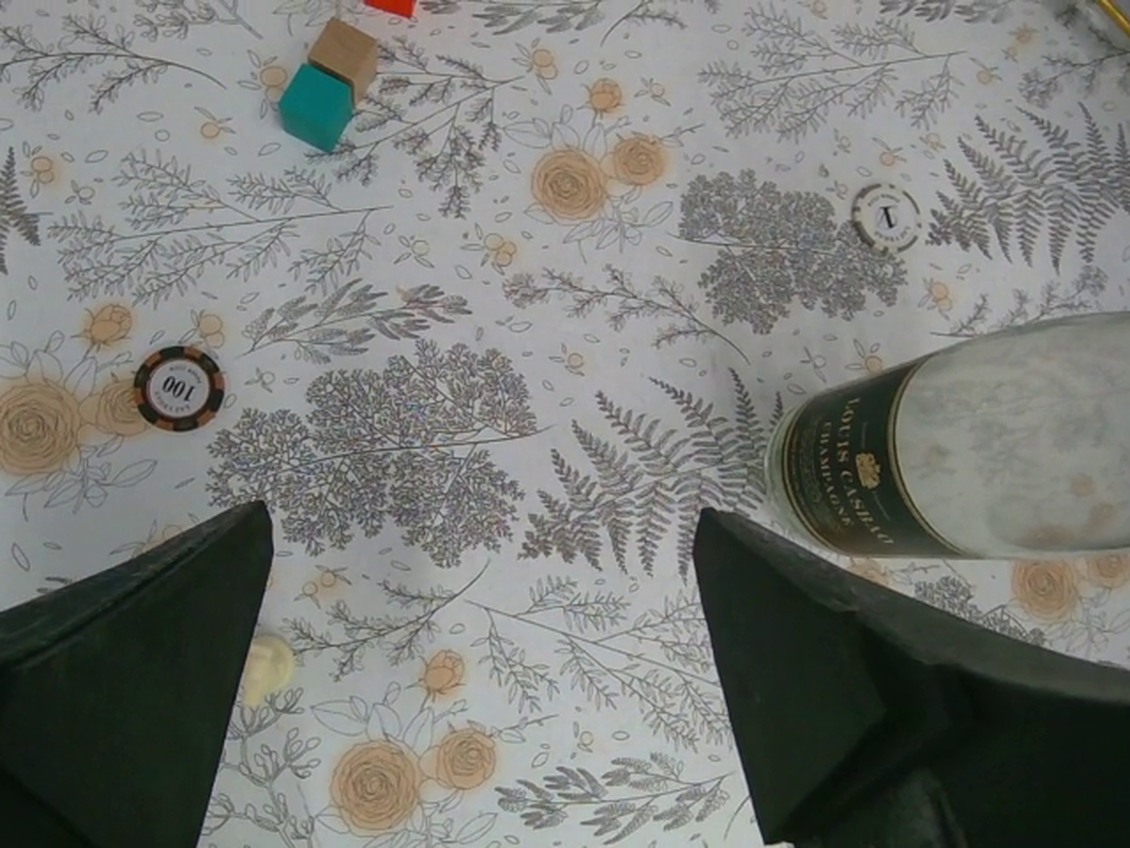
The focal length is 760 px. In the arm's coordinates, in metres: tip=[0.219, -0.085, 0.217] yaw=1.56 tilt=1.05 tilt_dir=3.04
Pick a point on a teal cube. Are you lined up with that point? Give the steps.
Teal cube: at (315, 106)
Spot straight below the gripper: (418, 548)
Error right in the picture ≈ -0.053 m
Error up in the picture ≈ 0.200 m
Picture right, in the arm's axes = (cos(yaw), sin(yaw)) = (cos(1.56), sin(1.56)) = (0.011, 1.000)
Picture up, in the arm's axes = (-sin(yaw), cos(yaw)) = (-1.000, 0.011)
Move = error right * picture right + error up * picture up = -0.053 * (0.011, 1.000) + 0.200 * (-1.000, 0.011) = (-0.201, -0.051) m
Target = tip + move = (0.219, -0.085) + (-0.201, -0.051) = (0.018, -0.136) m
Distance to move = sqrt((-0.201)^2 + (-0.051)^2) = 0.207 m
Lined up (within 0.02 m)? 0.207 >= 0.02, so no
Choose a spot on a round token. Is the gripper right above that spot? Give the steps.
Round token: at (179, 378)
Spot straight below the gripper: (418, 548)
Error right in the picture ≈ -0.110 m
Error up in the picture ≈ 0.075 m
Picture right, in the arm's axes = (cos(yaw), sin(yaw)) = (cos(1.56), sin(1.56)) = (0.011, 1.000)
Picture up, in the arm's axes = (-sin(yaw), cos(yaw)) = (-1.000, 0.011)
Move = error right * picture right + error up * picture up = -0.110 * (0.011, 1.000) + 0.075 * (-1.000, 0.011) = (-0.076, -0.109) m
Target = tip + move = (0.219, -0.085) + (-0.076, -0.109) = (0.143, -0.194) m
Distance to move = sqrt((-0.076)^2 + (-0.109)^2) = 0.133 m
Lined up (within 0.02 m)? 0.133 >= 0.02, so no
